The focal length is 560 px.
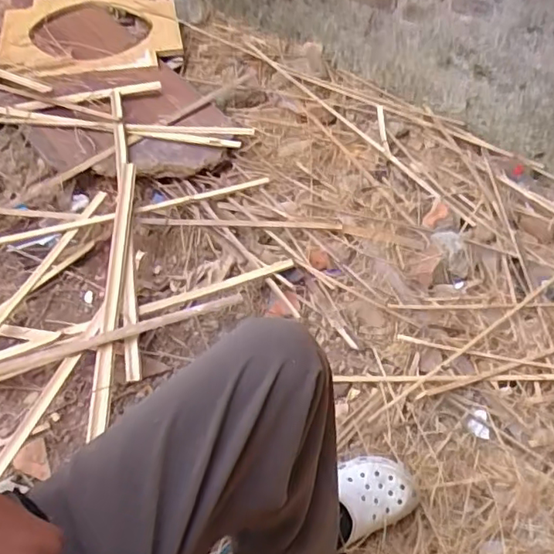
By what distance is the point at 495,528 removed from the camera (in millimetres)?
873

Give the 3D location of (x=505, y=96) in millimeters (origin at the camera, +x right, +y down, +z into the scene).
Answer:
(552, -434, 1391)

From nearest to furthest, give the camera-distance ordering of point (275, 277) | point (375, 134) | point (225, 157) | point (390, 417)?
1. point (390, 417)
2. point (275, 277)
3. point (225, 157)
4. point (375, 134)

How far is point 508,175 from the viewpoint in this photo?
1386 millimetres

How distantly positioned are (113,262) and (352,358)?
1.652 ft

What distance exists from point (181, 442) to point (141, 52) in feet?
4.35

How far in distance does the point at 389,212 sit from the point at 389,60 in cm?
54.3

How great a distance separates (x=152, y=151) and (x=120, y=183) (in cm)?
13.4

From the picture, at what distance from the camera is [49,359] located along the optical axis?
0.97m

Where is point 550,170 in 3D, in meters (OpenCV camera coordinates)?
(0.674, -0.262, 1.416)

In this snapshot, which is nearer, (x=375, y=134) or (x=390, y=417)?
(x=390, y=417)

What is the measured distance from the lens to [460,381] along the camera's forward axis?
103.4 centimetres

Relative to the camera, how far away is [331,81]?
5.268 ft

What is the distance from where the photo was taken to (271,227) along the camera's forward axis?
3.986 ft

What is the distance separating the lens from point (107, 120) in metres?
1.34

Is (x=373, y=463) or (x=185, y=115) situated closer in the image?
(x=373, y=463)

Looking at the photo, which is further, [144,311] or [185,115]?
[185,115]

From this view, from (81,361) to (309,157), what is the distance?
725 mm

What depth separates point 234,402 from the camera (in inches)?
20.49

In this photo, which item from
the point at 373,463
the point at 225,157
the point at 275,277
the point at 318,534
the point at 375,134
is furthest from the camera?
the point at 375,134

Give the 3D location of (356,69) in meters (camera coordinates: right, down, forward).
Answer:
(0.222, -0.580, 1.602)

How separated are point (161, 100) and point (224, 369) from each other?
1.06 metres

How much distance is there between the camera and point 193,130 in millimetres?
1325
